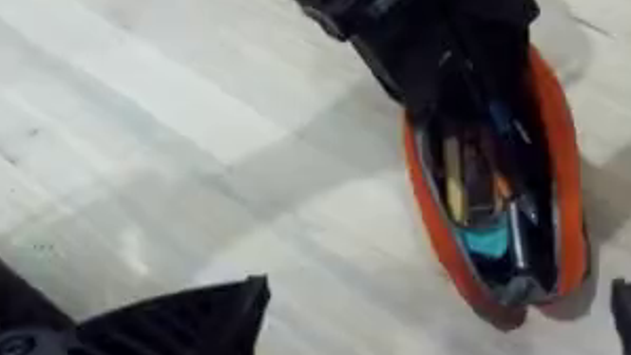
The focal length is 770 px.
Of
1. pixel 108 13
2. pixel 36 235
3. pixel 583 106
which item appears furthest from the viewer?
pixel 108 13

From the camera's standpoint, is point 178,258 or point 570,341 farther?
point 178,258

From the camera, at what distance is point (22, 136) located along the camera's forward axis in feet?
2.134

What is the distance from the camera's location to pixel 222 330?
0.534 feet

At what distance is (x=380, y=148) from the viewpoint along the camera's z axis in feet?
1.799

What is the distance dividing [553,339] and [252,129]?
0.269 m

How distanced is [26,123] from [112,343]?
538mm

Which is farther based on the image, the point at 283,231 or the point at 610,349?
the point at 283,231

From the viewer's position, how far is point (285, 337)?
511 mm

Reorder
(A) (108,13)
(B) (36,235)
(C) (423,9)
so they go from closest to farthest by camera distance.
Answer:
1. (C) (423,9)
2. (B) (36,235)
3. (A) (108,13)

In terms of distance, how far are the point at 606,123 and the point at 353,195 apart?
180 millimetres

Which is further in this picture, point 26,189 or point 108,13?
point 108,13

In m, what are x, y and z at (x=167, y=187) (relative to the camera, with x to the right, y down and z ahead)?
(-0.106, 0.008, 0.589)

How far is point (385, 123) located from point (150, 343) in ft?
1.357

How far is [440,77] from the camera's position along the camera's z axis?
40.1cm

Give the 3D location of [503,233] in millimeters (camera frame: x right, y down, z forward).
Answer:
(114, 34, 457)

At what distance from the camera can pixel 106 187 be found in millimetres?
605

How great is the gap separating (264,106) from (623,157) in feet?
0.864

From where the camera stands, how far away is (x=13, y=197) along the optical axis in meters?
0.627

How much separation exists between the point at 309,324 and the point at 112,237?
168mm

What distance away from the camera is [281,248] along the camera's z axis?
539 millimetres

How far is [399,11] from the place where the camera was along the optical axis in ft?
1.210

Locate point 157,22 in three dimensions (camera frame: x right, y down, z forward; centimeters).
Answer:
(-12.5, -12.5, 66.0)
